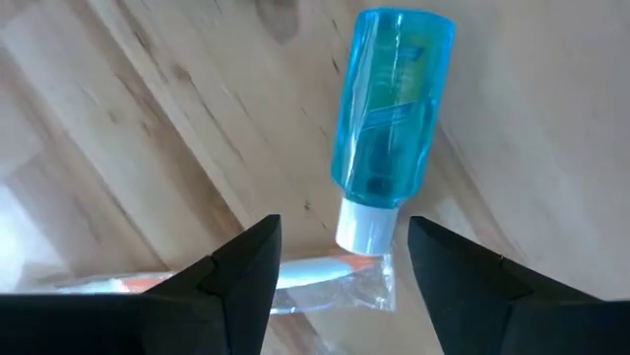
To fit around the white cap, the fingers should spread 2.2 cm.
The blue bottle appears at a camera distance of 11.2 cm.
